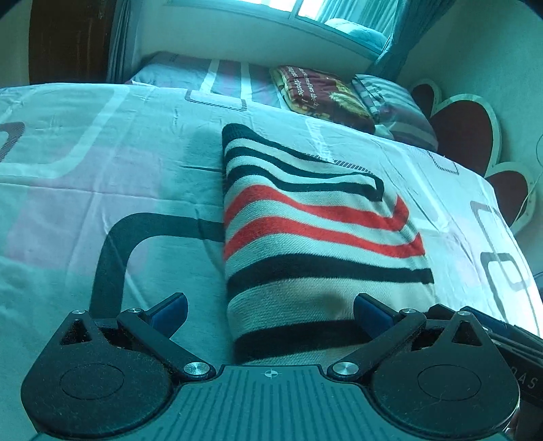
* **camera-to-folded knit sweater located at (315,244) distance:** 177 mm
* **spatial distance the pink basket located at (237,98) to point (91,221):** not visible
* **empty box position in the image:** empty box not visible
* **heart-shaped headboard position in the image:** (464,126)
